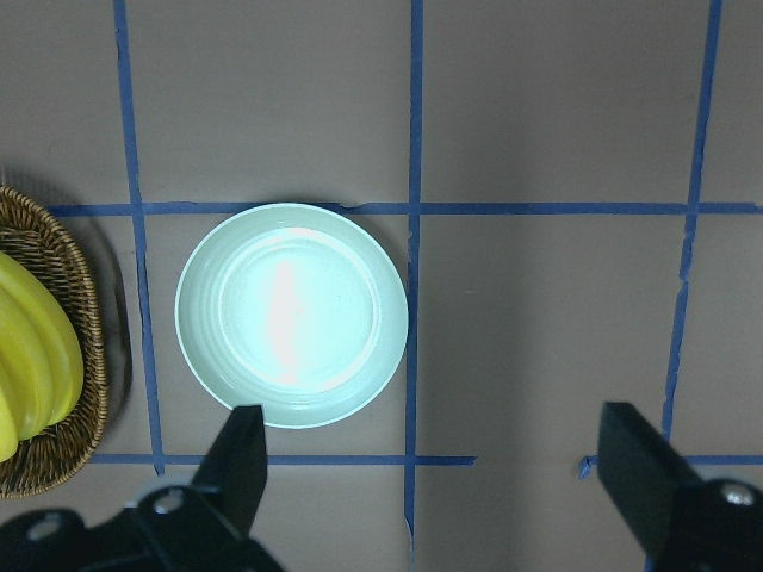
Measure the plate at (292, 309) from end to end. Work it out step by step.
True size ≈ 19.6 cm
Endpoints: (175, 315), (407, 315)
Size in pixels = 407 - 175 = 232 px
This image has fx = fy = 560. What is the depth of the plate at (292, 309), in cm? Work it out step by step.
Distance = focal length * true size / size in pixels = 560 * 19.6 / 232 = 47.3 cm
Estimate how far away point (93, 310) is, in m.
0.457
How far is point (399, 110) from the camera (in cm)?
46.1
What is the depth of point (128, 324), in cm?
49.8
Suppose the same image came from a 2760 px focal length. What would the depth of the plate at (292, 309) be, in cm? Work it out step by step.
Distance = focal length * true size / size in pixels = 2760 * 19.6 / 232 = 233.2 cm
